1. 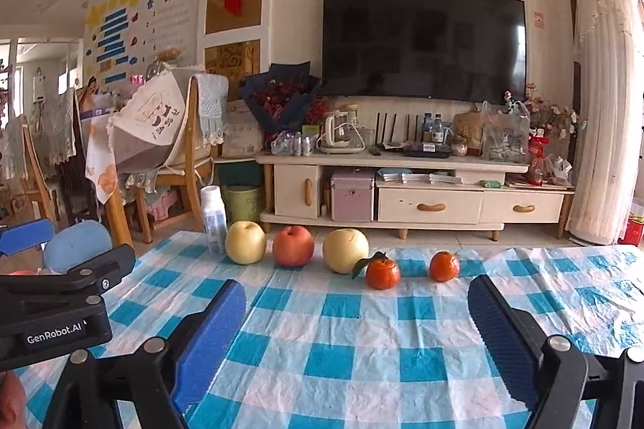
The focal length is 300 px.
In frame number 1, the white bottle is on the left.
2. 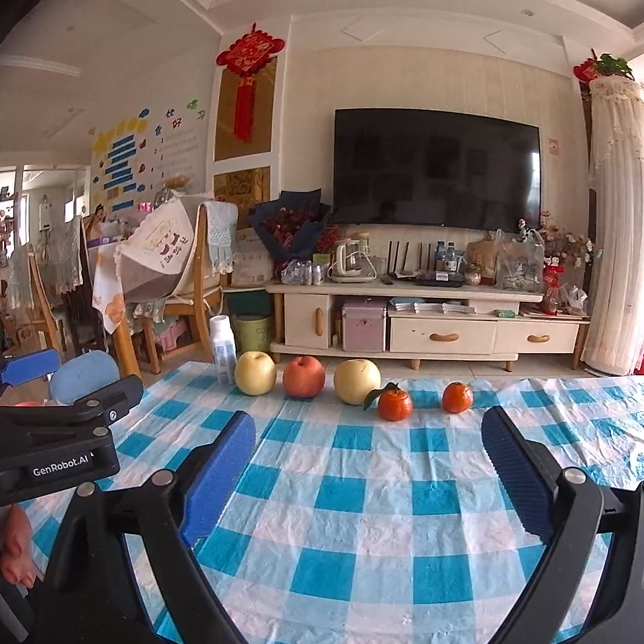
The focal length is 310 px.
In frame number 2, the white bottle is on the left.
